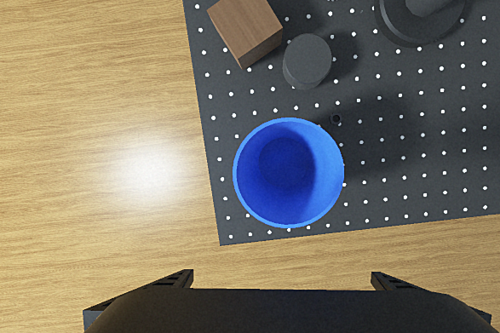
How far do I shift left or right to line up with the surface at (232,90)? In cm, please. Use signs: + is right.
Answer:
-4.7
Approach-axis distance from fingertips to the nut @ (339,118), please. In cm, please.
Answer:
18.5
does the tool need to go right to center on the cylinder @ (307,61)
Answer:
yes
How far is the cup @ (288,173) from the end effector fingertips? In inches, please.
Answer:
7.5
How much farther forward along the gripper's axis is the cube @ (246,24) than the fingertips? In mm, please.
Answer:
140
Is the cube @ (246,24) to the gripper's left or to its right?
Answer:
left
